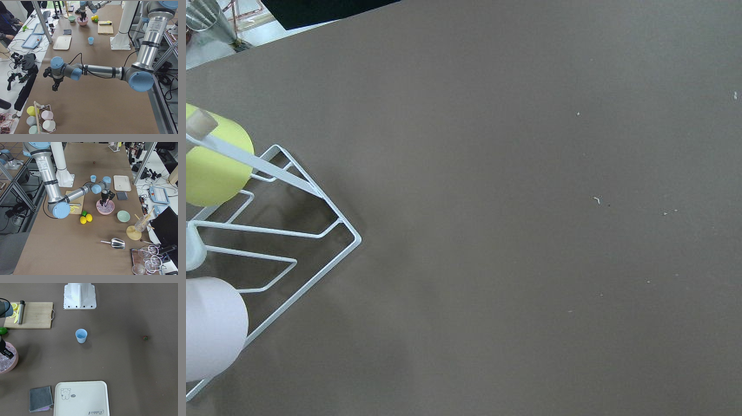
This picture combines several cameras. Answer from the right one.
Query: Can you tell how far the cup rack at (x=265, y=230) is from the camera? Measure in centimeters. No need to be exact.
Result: Roughly 30 cm.
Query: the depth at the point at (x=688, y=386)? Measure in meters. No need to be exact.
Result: The depth is 0.34 m.
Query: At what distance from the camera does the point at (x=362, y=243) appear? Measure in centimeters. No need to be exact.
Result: The point at (x=362, y=243) sits about 39 cm away.
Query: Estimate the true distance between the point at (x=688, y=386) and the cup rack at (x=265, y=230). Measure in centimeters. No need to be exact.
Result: I get 36 cm.
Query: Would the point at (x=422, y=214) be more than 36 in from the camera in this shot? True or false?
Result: False
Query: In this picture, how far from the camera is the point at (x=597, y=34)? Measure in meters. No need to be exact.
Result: I'd say 0.40 m.
